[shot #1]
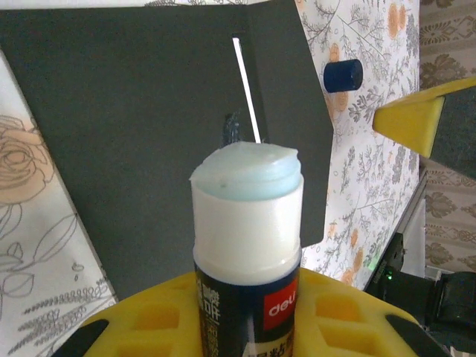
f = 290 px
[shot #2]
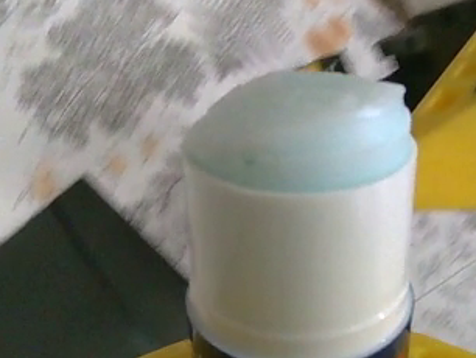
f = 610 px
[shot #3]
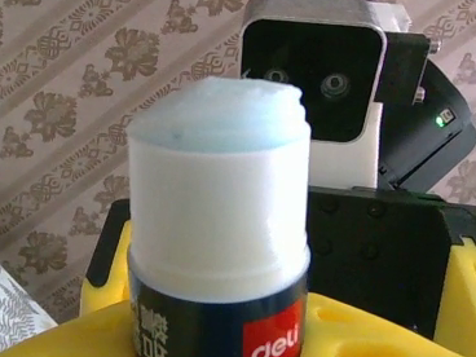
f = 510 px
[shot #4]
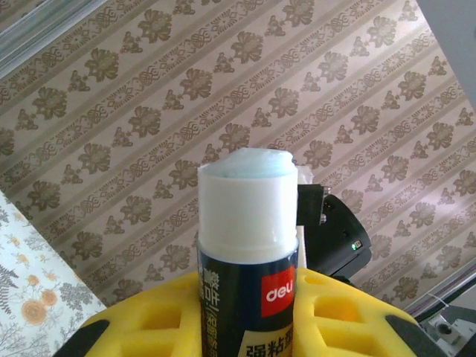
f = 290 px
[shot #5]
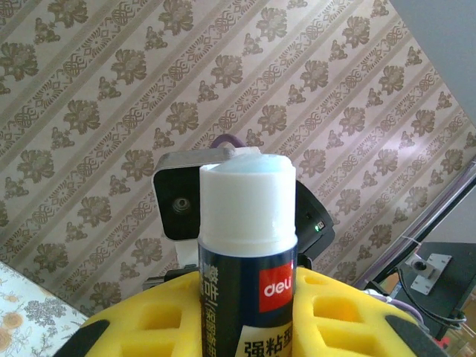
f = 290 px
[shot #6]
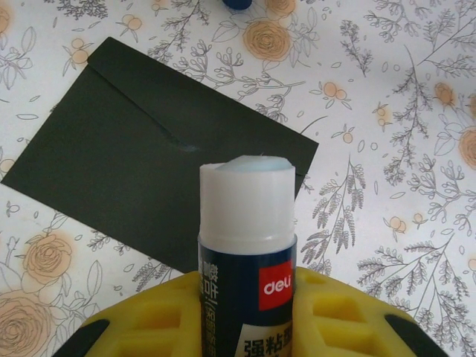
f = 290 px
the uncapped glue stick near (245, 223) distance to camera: 6.3cm
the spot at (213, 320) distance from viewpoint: 6.7cm
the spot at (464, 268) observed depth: 21.7cm
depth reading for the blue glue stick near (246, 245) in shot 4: 6.2cm
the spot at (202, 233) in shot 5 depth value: 6.9cm
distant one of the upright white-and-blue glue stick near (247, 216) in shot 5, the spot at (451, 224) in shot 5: the spot at (451, 224) in shot 5
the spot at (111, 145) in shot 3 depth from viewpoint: 65.7cm
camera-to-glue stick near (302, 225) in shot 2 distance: 5.4cm
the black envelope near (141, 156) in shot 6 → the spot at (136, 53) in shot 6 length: 8.1cm
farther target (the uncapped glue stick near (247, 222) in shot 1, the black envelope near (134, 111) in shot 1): the black envelope
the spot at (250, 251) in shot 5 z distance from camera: 6.2cm
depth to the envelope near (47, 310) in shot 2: 31.3cm
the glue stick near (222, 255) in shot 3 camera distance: 6.2cm
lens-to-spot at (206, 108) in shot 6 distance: 21.1cm
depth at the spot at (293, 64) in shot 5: 63.0cm
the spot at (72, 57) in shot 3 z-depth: 61.3cm
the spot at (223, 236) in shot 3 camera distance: 6.2cm
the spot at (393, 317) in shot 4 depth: 6.3cm
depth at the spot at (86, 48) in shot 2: 39.9cm
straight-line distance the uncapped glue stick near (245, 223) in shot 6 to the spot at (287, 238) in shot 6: 1.1cm
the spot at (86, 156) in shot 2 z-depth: 36.4cm
